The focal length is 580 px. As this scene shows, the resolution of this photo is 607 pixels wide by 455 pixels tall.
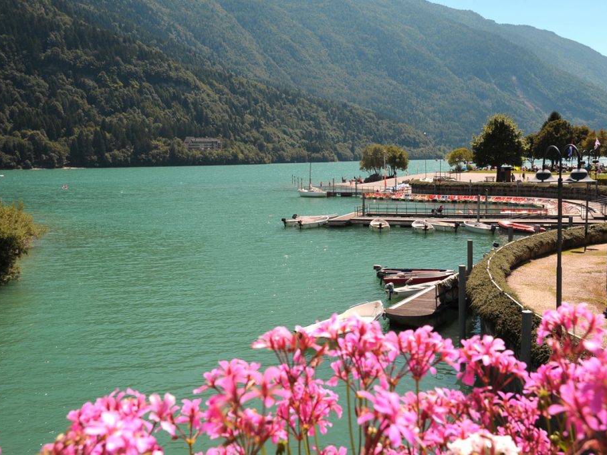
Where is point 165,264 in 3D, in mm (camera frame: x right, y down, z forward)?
(-10612, 2880, 44416)

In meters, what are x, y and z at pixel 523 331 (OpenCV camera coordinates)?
(5.56, 2.64, 14.48)

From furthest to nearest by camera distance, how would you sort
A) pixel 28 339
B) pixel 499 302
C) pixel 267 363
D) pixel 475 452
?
pixel 28 339 → pixel 267 363 → pixel 499 302 → pixel 475 452

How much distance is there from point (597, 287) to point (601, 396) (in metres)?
25.3

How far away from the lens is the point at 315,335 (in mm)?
3435

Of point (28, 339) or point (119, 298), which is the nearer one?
point (28, 339)

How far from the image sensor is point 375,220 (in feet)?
208

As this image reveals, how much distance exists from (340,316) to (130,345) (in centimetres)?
927

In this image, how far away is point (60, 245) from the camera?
5385 centimetres

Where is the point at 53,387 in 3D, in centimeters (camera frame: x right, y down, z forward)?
(-905, 578, 2095)

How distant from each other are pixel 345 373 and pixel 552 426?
884cm

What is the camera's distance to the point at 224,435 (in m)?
3.28

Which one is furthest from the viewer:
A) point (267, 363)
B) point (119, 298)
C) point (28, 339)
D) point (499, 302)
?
point (119, 298)

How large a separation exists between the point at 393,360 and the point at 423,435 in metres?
0.49

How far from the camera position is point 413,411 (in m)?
3.62

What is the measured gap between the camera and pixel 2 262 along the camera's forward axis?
36.3 metres

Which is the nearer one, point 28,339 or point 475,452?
point 475,452

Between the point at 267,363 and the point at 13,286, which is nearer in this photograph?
the point at 267,363

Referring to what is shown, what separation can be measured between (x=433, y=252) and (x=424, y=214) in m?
19.8

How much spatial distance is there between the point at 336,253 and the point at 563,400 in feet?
153

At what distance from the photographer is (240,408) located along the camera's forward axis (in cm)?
301

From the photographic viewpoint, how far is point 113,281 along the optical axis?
3857 cm

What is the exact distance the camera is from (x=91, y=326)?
28.3 metres
